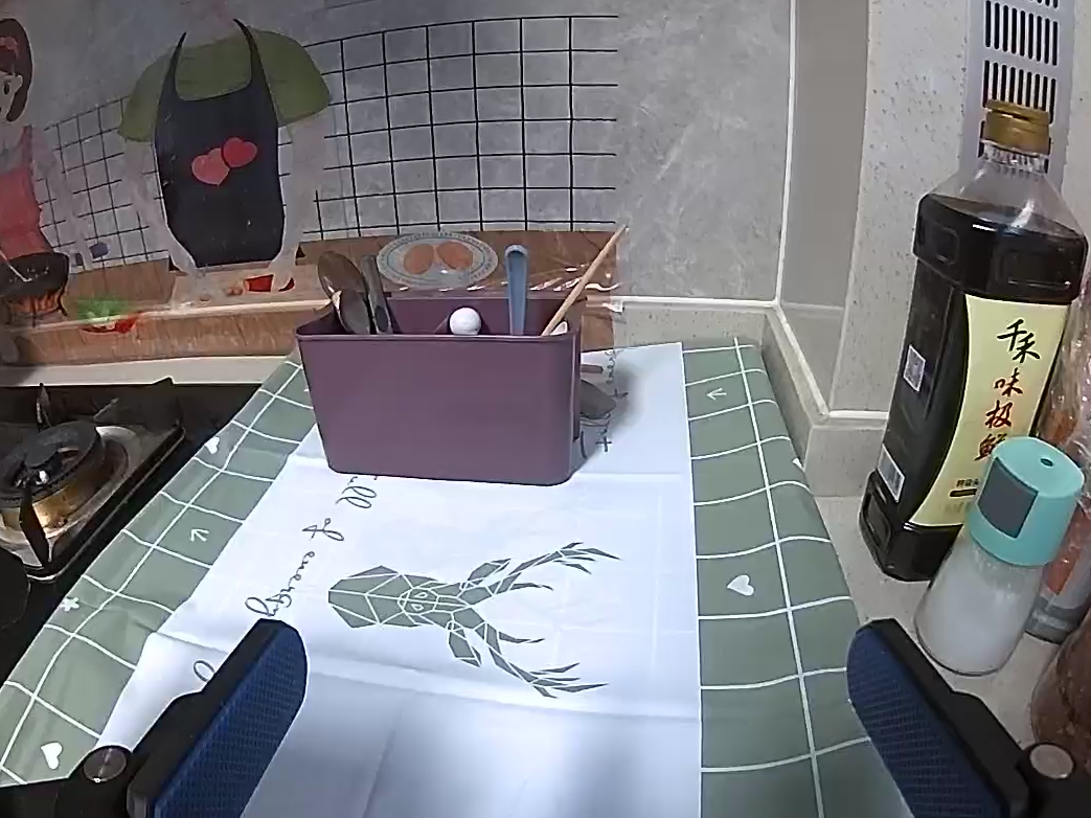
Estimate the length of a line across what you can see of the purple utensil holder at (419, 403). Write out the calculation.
True size ≈ 13.3 cm
Edges: (433, 478), (440, 294)
Apparent size = √((440 − 433)² + (478 − 294)²) = 184 px
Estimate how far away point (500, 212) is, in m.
0.550
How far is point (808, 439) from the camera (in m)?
0.404
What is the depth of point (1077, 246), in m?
0.232
